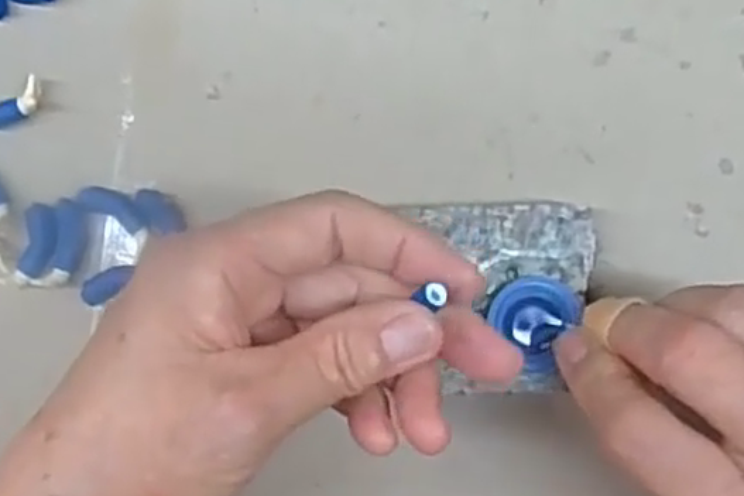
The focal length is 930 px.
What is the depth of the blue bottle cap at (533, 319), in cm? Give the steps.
Opposite edges: (570, 287), (526, 370)
Actual size ≈ 3.0 cm
Size in the image = √((570 - 526)² + (370 - 287)²) = 94 px
Distance from the camera = focal length × actual size / size in the image = 930 × 3.0 / 94 = 29.7 cm
